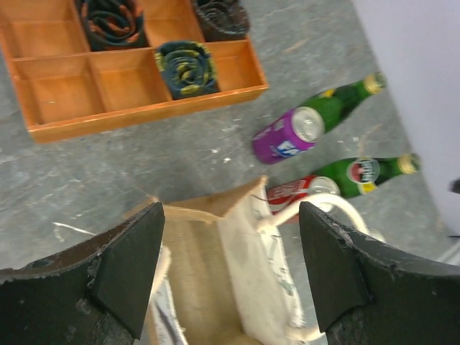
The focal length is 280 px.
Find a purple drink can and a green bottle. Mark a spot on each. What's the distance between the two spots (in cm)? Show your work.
Purple drink can: pixel (292, 134), depth: about 39.2 cm
Green bottle: pixel (356, 176), depth: about 42.6 cm
Offset in the image plane: about 12.0 cm
Depth offset = 42.6 - 39.2 = 3.4 cm
Distance = sqrt(offset in the image plane^2 + depth offset^2) = sqrt(12.0^2 + 3.4^2) = 12.5 cm
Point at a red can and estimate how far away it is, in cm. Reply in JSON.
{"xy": [284, 194], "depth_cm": 42.1}
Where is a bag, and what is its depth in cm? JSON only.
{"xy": [232, 287], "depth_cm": 41.8}
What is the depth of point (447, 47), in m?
0.615
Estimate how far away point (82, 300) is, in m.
0.069
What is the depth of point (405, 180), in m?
0.650
